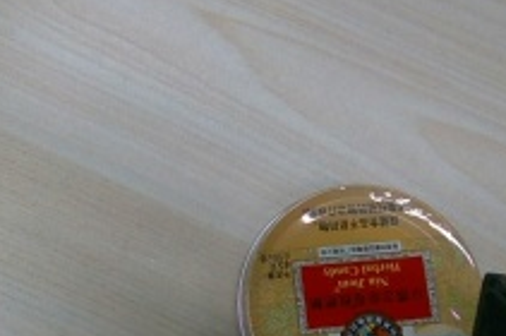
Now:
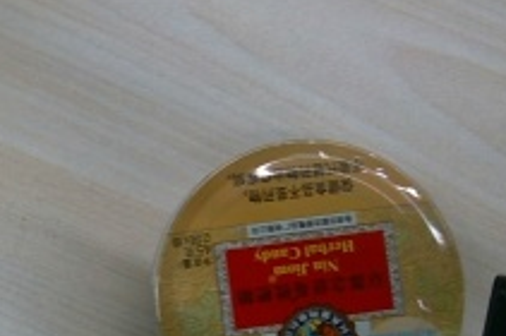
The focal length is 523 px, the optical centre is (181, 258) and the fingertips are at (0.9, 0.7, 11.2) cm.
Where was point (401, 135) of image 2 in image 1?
[429, 187]
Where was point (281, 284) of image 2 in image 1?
[344, 295]
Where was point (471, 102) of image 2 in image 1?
[482, 164]
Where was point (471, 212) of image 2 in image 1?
[486, 250]
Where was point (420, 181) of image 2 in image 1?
[449, 220]
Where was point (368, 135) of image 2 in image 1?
[403, 186]
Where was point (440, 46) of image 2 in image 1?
[457, 121]
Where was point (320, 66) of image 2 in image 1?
[364, 132]
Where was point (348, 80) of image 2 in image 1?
[387, 143]
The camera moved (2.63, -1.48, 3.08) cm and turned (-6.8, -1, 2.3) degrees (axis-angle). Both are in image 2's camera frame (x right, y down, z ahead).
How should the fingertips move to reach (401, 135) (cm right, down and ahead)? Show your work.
Match in image 1: (429, 187)
Lens distortion: small
Corrected for the turn = (429, 187) rotated by (6.8, 1, -2.3) degrees = (442, 111)
Shift in x = 442 - 401 = 41 px
Pixels from centre = 442 - 181 = 261 px
Depth = (focal length × move right - pixels from centre × move ahead) / shift = (523 × 2.63 - 261 × 3.08) / 41 = (1375.49 - 803.88) / 41 = 571.61 / 41 = 13.9 cm
Right of the camera = (x - centre x) × depth / focal length = (401 - 181) × 13.9 / 523 = 5.8 cm
Down from the camera = (y - centre y) × depth / focal length = (135 - 258) × 13.9 / 523 = -3.3 cm
From the fingertips = (right, down, depth) - fingertips = (5.8, -3.3, 13.9) - (0.9, 0.7, 11.2) = (4.9, -4.0, 2.7) cm
Would the fingertips close on that exact spot? no
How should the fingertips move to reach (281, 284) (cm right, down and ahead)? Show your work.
Match in image 1: (344, 295)
Lens distortion: small
Corrected for the turn = (344, 295) rotated by (6.8, 1, -2.3) degrees = (354, 226)
Shift in x = 354 - 281 = 73 px
Pixels from centre = 354 - 181 = 173 px
Depth = (focal length × move right - pixels from centre × move ahead) / shift = (523 × 2.63 - 173 × 3.08) / 73 = (1375.49 - 532.84) / 73 = 842.65 / 73 = 11.5 cm
Right of the camera = (x - centre x) × depth / focal length = (281 - 181) × 11.5 / 523 = 2.2 cm
Down from the camera = (y - centre y) × depth / focal length = (284 - 258) × 11.5 / 523 = 0.6 cm
From the fingertips = (right, down, depth) - fingertips = (2.2, 0.6, 11.5) - (0.9, 0.7, 11.2) = (1.3, -0.1, 0.3) cm
Would the fingertips close on that exact spot? yes
